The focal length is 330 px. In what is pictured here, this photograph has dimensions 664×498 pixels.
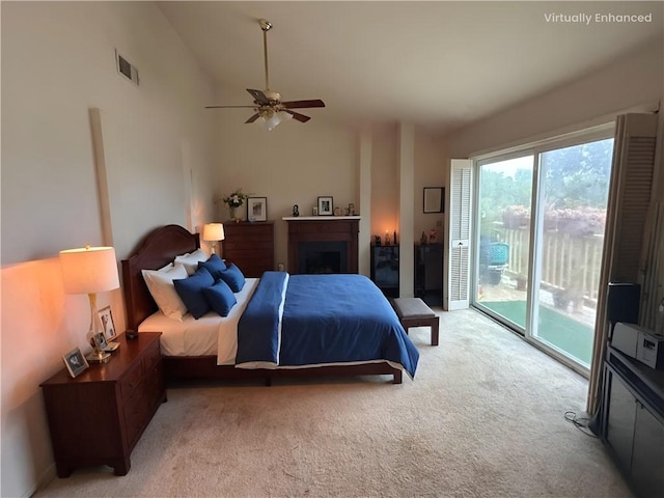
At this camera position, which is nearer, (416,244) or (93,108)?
(93,108)

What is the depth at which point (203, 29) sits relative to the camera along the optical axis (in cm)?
362

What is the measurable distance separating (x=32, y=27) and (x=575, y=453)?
408 cm

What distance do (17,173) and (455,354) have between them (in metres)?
3.71

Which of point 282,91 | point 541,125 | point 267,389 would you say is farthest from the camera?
point 282,91

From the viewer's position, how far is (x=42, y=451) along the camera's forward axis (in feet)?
6.13

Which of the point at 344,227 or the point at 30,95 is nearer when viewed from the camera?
the point at 30,95

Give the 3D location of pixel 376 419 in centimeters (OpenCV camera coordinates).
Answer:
(32, 125, 244)

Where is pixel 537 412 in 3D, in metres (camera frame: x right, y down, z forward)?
(1.55, 1.23, 2.49)

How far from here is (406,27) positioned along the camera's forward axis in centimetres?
281

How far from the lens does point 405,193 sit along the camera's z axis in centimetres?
524

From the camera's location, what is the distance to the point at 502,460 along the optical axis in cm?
204

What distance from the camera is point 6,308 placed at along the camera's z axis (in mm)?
1673

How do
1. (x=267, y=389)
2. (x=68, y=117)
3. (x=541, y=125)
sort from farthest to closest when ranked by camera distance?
1. (x=541, y=125)
2. (x=267, y=389)
3. (x=68, y=117)

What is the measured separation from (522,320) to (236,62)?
479 centimetres

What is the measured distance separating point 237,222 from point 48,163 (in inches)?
130

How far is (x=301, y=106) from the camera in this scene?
9.92 feet

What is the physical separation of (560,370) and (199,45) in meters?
5.26

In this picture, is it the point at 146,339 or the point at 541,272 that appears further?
the point at 541,272

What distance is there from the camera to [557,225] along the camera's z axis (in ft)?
11.0

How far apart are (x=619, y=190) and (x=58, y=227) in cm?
361

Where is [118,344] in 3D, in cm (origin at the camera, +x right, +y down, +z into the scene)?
(-149, 67, 232)

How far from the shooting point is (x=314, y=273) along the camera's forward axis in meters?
5.59
